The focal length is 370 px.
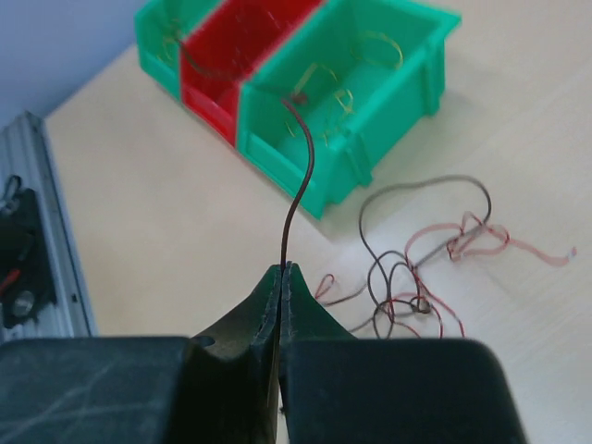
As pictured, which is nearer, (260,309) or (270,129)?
(260,309)

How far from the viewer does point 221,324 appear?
3.41 inches

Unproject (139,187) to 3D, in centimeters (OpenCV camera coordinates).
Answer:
(-18.7, -4.4, 42.9)

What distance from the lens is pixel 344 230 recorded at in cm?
31.5

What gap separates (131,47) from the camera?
0.620 metres

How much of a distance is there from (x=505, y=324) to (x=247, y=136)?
252mm

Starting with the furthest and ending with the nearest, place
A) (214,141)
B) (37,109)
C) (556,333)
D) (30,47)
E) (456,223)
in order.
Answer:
(37,109), (30,47), (214,141), (456,223), (556,333)

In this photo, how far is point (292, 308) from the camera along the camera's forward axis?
0.314 ft

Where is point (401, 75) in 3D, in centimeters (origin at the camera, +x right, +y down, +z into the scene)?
(7.4, -10.6, 25.9)

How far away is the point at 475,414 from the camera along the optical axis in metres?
0.029

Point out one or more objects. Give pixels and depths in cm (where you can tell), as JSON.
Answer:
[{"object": "dark brown strand", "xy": [292, 209]}, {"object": "green-and-red bin tray", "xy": [400, 100], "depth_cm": 27.9}]

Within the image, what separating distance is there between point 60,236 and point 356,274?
1.201ft

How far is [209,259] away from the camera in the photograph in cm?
35.3

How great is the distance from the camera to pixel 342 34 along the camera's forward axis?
343 millimetres

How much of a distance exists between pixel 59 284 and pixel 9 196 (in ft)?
0.642

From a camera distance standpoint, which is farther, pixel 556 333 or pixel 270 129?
pixel 270 129

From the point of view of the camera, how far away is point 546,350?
23.1cm

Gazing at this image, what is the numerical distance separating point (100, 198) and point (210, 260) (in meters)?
0.197
